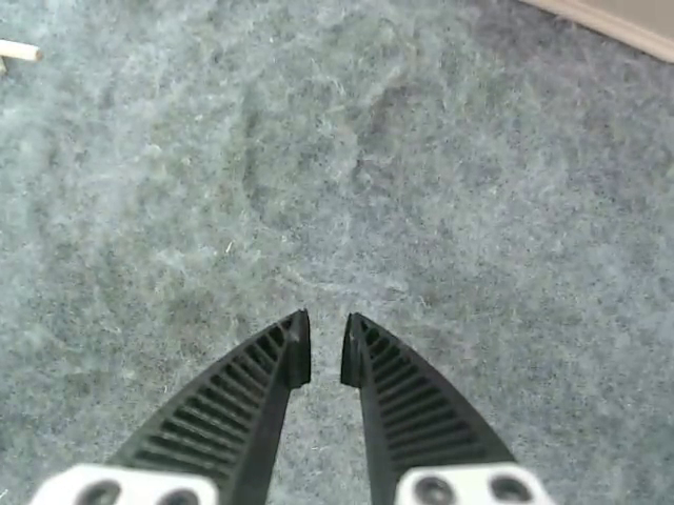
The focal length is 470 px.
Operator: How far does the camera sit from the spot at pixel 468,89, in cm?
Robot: 19.3 centimetres.
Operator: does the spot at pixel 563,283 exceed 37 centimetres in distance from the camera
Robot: No.
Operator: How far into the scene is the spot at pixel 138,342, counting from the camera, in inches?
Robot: 7.3 inches.
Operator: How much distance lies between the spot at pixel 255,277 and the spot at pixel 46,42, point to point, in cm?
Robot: 13.6 centimetres.
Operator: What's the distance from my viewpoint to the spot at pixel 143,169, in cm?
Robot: 19.3 centimetres.
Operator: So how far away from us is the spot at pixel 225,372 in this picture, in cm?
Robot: 10.8 centimetres.
